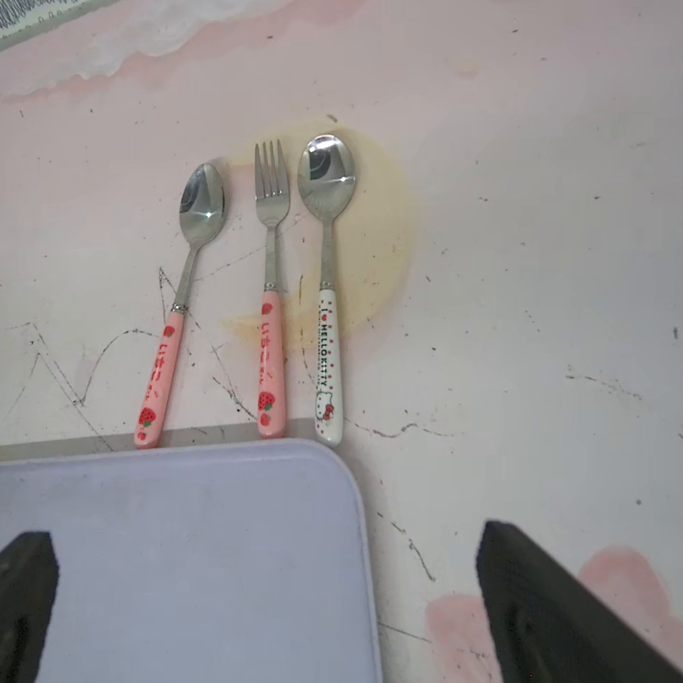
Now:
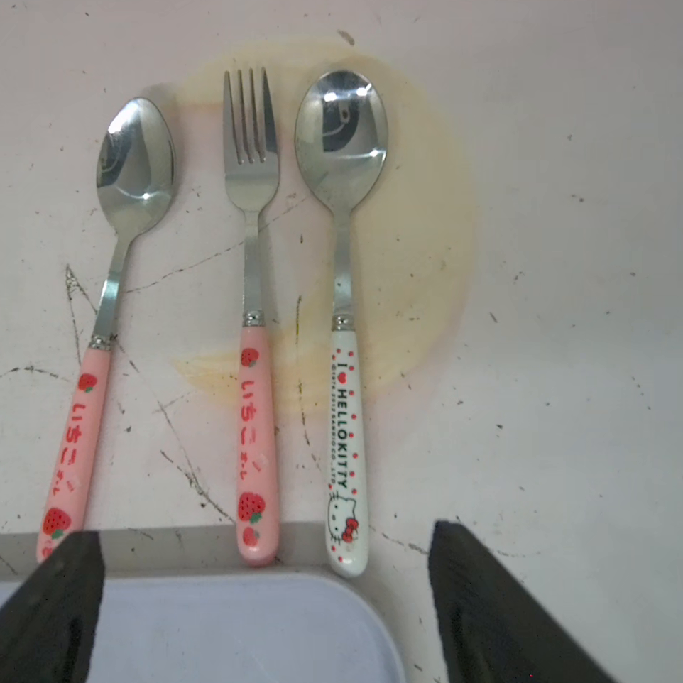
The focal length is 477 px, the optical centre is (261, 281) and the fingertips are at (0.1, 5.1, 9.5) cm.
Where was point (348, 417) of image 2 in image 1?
[327, 341]
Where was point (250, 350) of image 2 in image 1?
[267, 304]
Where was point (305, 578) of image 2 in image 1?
[298, 442]
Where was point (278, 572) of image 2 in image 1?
[281, 439]
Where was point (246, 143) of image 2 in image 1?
[269, 184]
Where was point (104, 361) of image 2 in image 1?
[179, 320]
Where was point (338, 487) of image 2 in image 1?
[321, 386]
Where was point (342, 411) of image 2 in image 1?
[324, 338]
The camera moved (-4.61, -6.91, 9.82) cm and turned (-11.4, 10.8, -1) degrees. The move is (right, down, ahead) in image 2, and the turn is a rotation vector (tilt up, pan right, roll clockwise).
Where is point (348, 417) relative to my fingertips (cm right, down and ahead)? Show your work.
In image 1: (327, 341)
Lens distortion: small
With the camera's turn undone = (327, 341) rotated by (11.4, -10.8, 1) degrees = (236, 246)
Parallax in y = 246 - 417 = -171 px
Pixels from centre = 246 - 281 = -35 px
Depth = (focal length * move down - pixels from centre * move ahead) / parallax = (477 * (-6.91) - (-35) * 9.82) / (-171) = (-3296.07 - (-343.7)) / (-171) = -2952.37 / (-171) = 17.3 cm
Right of the camera ≈ 3.2 cm
Down from the camera ≈ 4.6 cm
Offset = (right, down, depth) - fingertips = (3.2, 4.6, 17.3) - (0.1, 5.1, 9.5) = (3.1, -0.5, 7.8) cm
Would the fingertips close on that exact spot? no
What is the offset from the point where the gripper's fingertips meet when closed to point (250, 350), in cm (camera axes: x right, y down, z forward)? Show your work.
In image 1: (267, 304)
Lens distortion: small
With the camera's turn undone = (267, 304) rotated by (11.4, -10.8, 1) degrees = (176, 207)
Parallax in y = 207 - 350 = -143 px
Pixels from centre = 207 - 281 = -74 px
Depth = (focal length * move down - pixels from centre * move ahead) / parallax = (477 * (-6.91) - (-74) * 9.82) / (-143) = (-3296.07 - (-726.68)) / (-143) = -2569.39 / (-143) = 18.0 cm
Right of the camera ≈ -0.4 cm
Down from the camera ≈ 2.4 cm
Offset = (right, down, depth) - fingertips = (-0.4, 2.4, 18.0) - (0.1, 5.1, 9.5) = (-0.5, -2.7, 8.5) cm
Would the fingertips close on that exact spot? no
